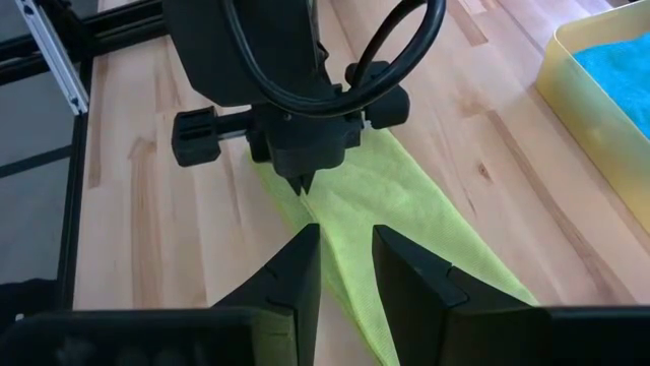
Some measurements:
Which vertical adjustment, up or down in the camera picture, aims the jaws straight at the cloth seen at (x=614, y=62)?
Up
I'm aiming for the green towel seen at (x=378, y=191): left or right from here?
Right
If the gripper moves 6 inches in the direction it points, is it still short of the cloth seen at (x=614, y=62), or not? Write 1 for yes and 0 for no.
1
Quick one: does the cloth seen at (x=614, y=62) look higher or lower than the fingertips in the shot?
Higher
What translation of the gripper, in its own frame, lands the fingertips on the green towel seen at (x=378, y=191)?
1.8 inches right, then 3.0 inches down, then 8.8 inches forward
